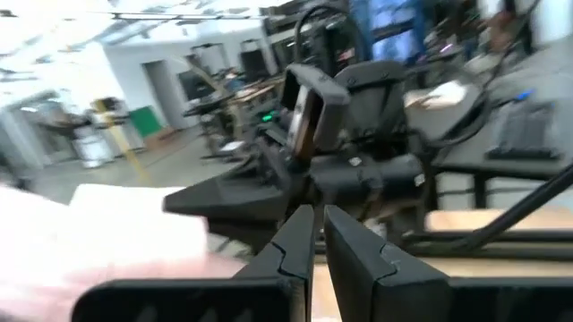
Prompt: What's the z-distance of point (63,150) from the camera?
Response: Depth: 200.0 in.

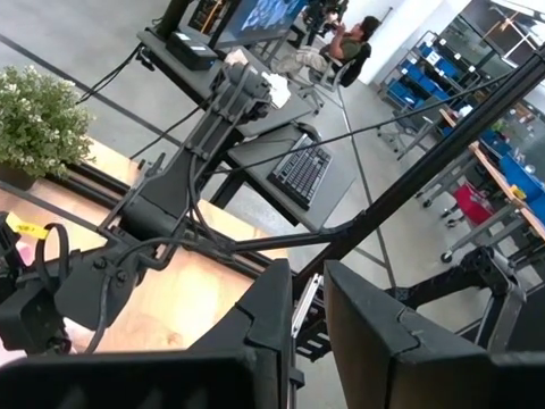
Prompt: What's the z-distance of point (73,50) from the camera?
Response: Depth: 107.7 in.

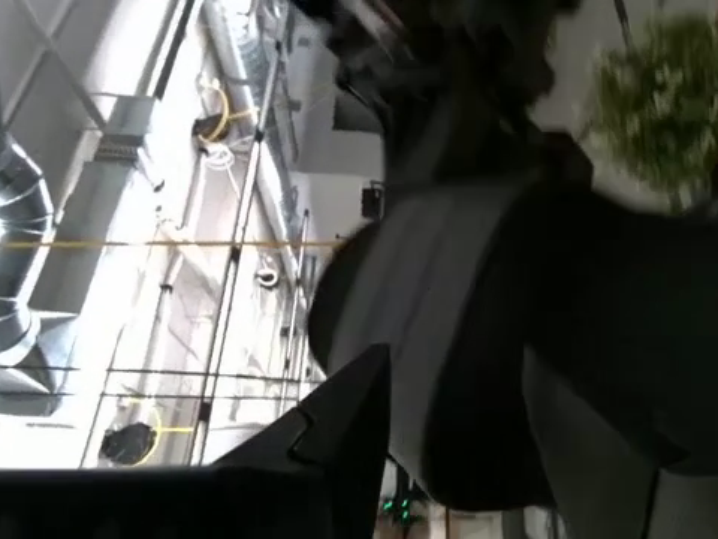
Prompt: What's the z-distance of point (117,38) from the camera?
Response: Depth: 129.9 in.

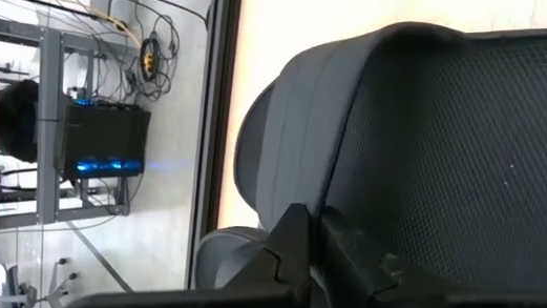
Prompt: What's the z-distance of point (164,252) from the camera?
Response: Depth: 85.7 in.

